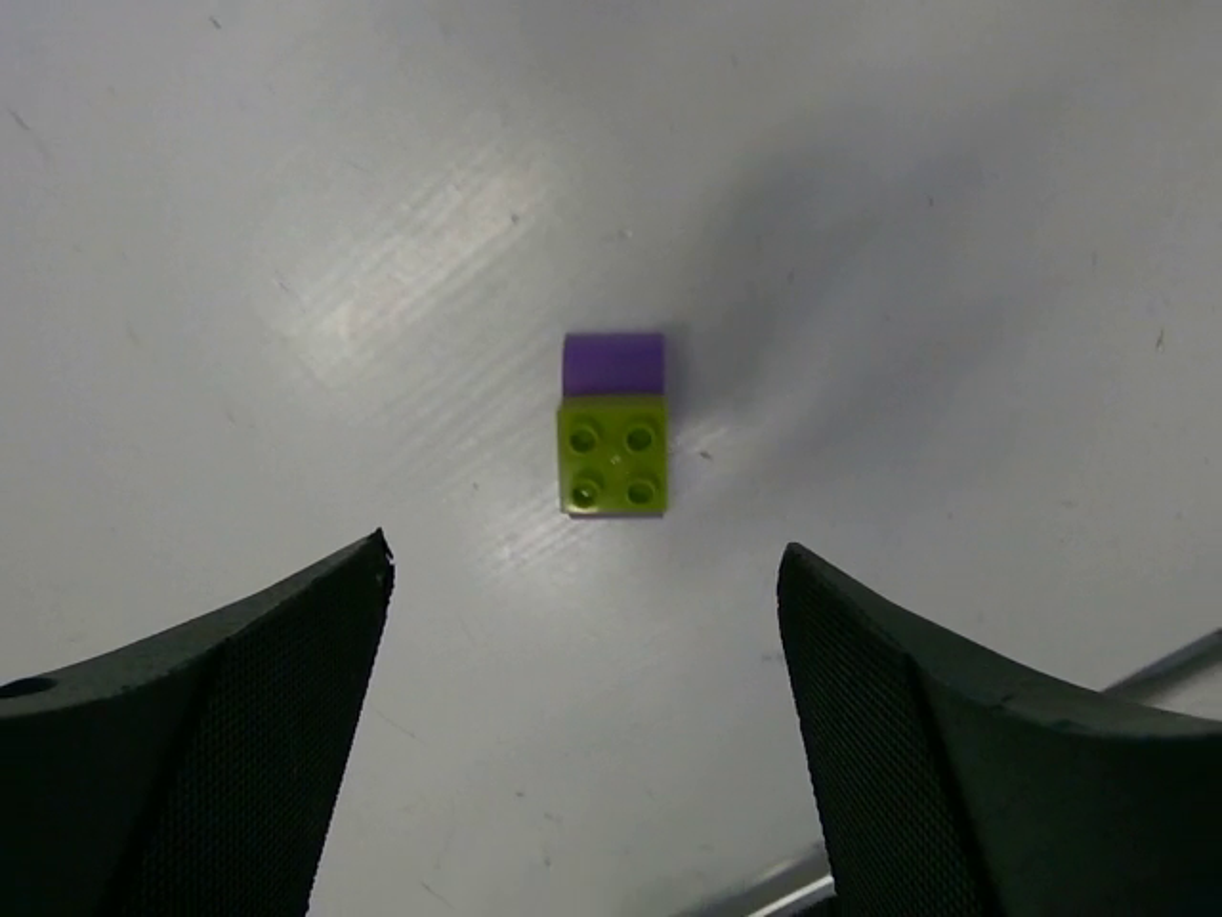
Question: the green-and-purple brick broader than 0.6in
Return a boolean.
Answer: True

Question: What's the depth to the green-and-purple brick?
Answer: 8.4in

